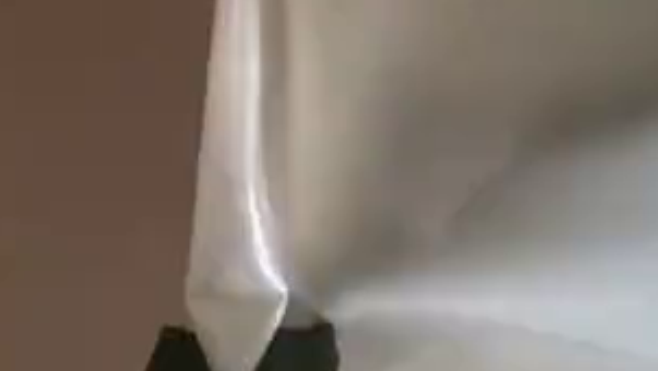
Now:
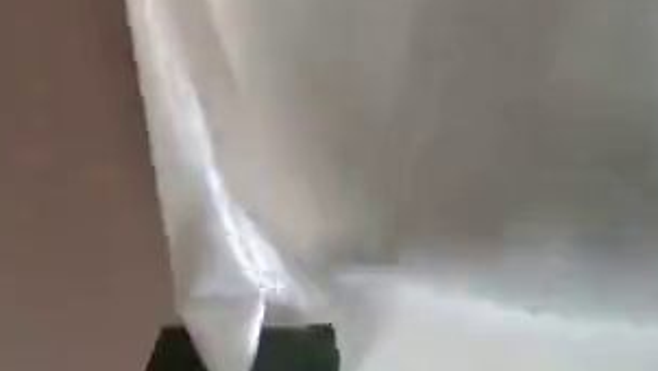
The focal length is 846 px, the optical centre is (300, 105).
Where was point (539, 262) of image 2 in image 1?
out of view
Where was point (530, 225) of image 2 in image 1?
out of view
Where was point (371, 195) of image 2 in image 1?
out of view
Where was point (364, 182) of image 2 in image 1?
out of view
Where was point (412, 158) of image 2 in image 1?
out of view
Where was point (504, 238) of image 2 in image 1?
out of view
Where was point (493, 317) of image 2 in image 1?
out of view
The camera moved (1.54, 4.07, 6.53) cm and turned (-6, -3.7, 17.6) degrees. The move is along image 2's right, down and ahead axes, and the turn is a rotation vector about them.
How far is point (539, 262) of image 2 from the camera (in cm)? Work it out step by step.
In image 1: out of view, so can't triangulate
Depth ≈ 17.3 cm
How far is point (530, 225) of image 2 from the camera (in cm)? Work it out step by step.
In image 1: out of view, so can't triangulate
Depth ≈ 16.9 cm
